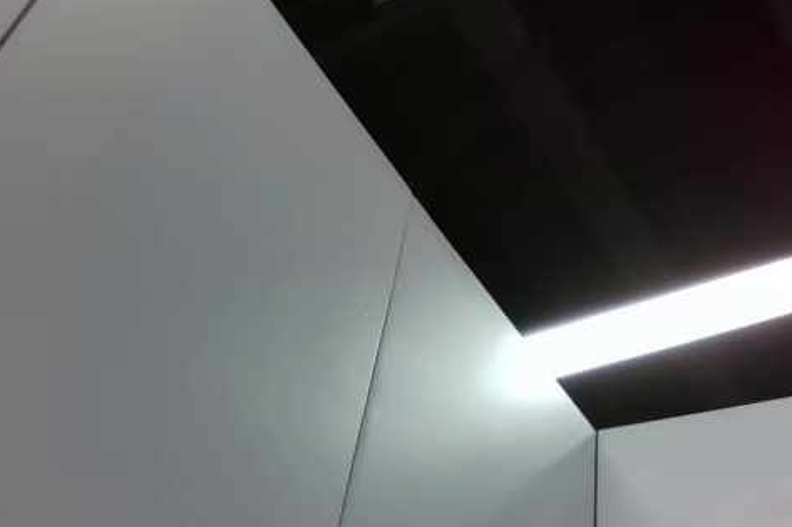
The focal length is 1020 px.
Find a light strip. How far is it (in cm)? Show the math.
Location: (680, 318)
Edge pixels: (660, 295), (674, 347)
Size in the image = sqrt((674 - 660)^2 + (347 - 295)^2) = 54 px
Actual size: about 16.4 cm
Depth = focal length * actual size / size in the image = 1020 * 16.4 / 54 = 309.8 cm
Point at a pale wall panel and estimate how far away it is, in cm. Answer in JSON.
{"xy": [62, 445], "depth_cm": 57.9}
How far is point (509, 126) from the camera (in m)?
2.646
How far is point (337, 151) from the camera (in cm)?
92.7
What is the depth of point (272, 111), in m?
0.856
